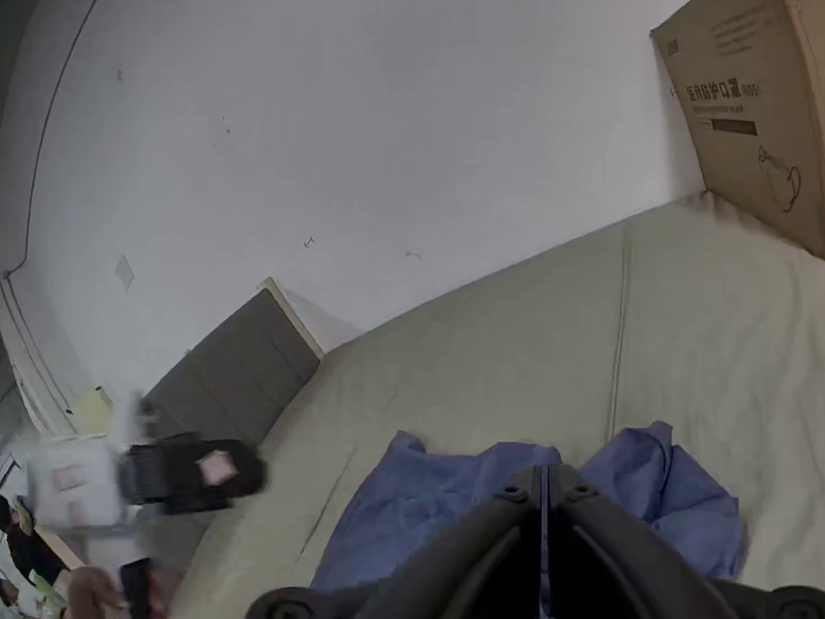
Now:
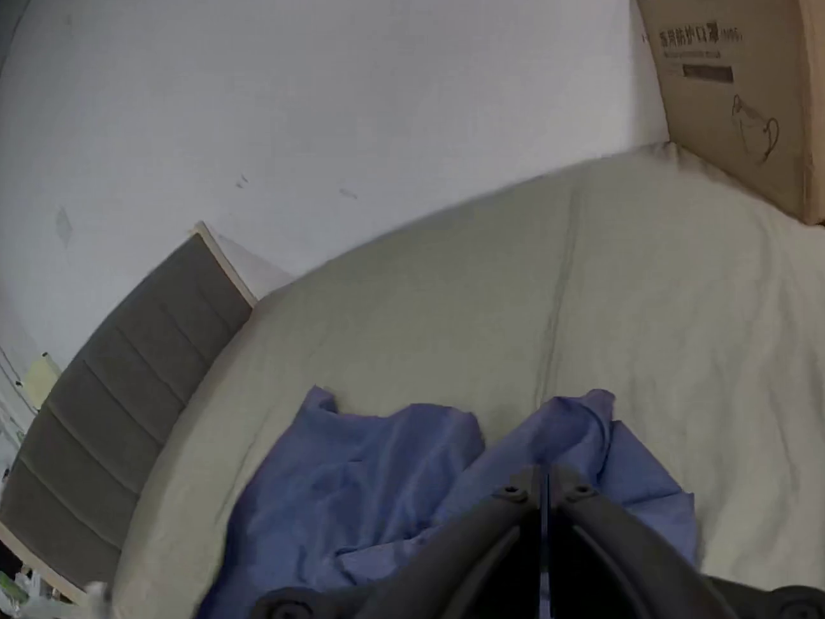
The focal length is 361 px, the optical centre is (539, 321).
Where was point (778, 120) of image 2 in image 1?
[799, 169]
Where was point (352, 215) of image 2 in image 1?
[416, 273]
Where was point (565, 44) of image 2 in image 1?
[602, 106]
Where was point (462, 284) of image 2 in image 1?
[530, 337]
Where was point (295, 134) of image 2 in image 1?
[359, 199]
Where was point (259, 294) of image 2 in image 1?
[327, 347]
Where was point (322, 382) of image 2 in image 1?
[406, 426]
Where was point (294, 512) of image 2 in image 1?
[388, 538]
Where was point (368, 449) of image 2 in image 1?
[461, 483]
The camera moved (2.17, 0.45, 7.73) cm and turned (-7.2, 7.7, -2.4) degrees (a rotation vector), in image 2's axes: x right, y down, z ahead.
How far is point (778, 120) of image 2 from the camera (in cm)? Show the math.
In image 1: (799, 169)
Lens distortion: too large to triangulate
Estimated depth ≈ 41.2 cm
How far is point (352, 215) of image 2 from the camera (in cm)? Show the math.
In image 1: (416, 273)
Lens distortion: too large to triangulate
Estimated depth ≈ 97.5 cm
